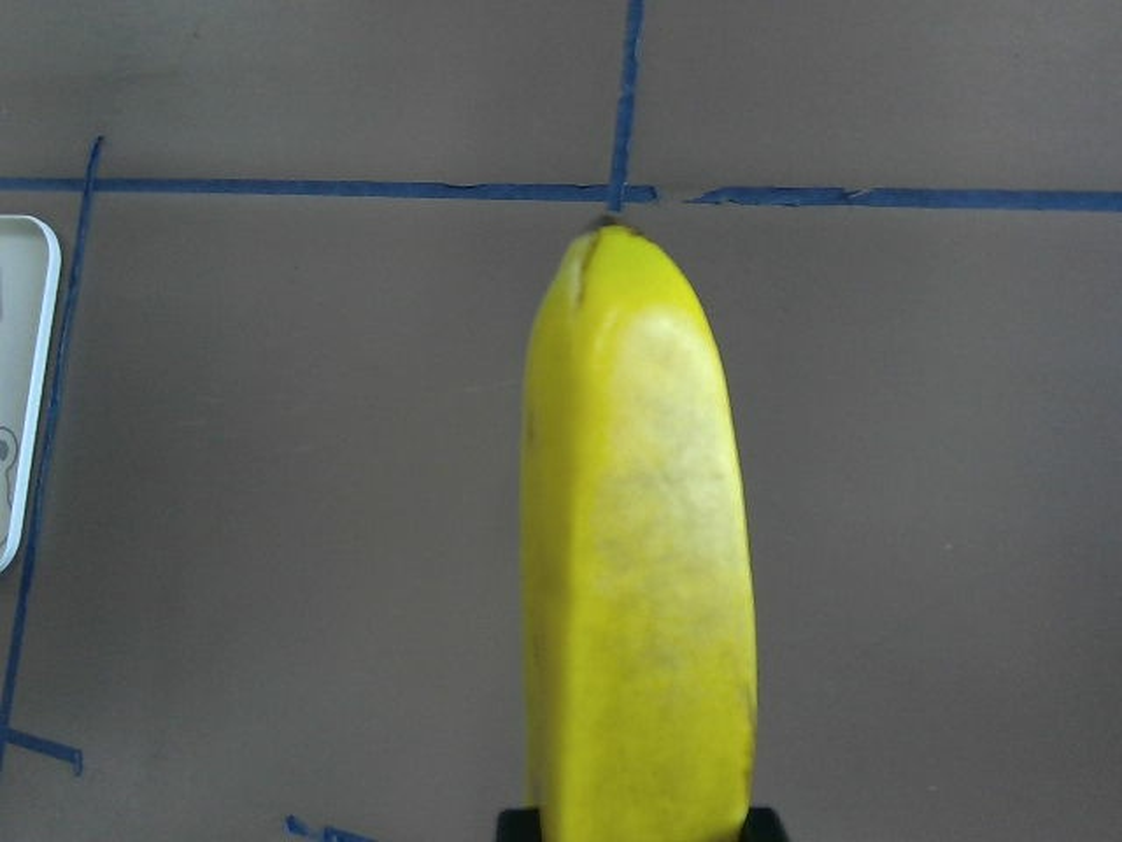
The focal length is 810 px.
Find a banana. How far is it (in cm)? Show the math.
Position in the image: (637, 579)
Opposite edges: (522, 535), (746, 528)
Span in pixels = √((746 - 522)² + (535 - 528)²) = 224 px
Actual span ≈ 3.5 cm
Depth = focal length · actual span / span in pixels = 810 · 3.5 / 224 = 12.7 cm
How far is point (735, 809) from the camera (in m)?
0.120
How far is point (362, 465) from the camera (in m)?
0.503
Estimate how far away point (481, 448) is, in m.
0.480
